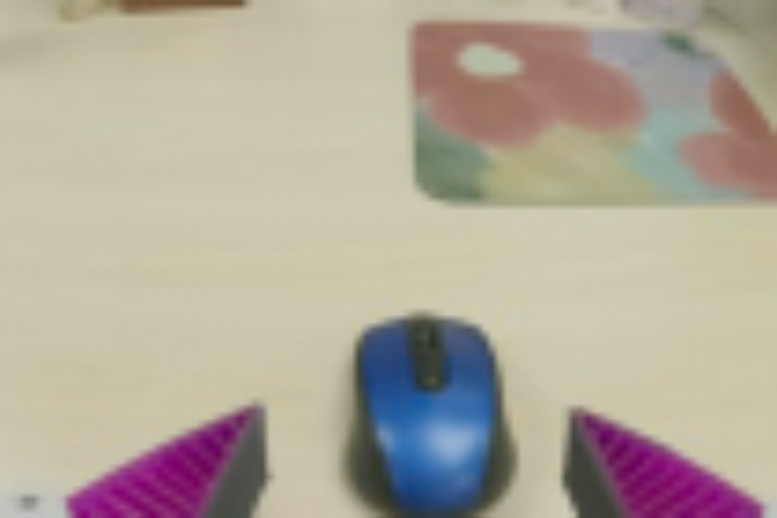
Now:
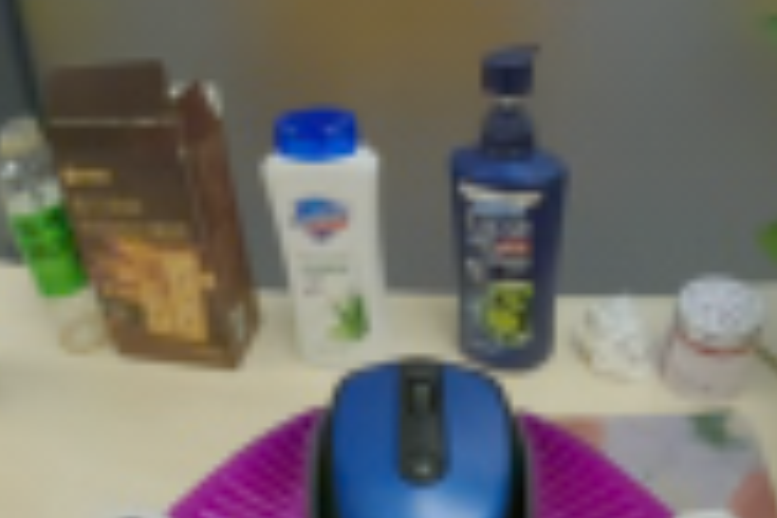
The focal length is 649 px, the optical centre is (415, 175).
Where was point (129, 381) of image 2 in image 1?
[132, 34]
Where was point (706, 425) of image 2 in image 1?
[673, 40]
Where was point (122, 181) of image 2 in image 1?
out of view
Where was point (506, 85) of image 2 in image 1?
out of view
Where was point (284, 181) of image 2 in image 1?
out of view
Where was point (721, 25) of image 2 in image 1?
out of view
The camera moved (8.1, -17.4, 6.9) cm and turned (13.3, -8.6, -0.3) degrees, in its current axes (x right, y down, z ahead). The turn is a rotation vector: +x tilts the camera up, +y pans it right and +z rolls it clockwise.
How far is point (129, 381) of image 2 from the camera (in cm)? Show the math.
Same point in image 1: (132, 34)
Lens distortion: too large to triangulate
Estimated depth ≈ 48.4 cm
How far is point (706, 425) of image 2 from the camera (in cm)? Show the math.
Same point in image 1: (673, 40)
Lens distortion: too large to triangulate
Estimated depth ≈ 40.7 cm
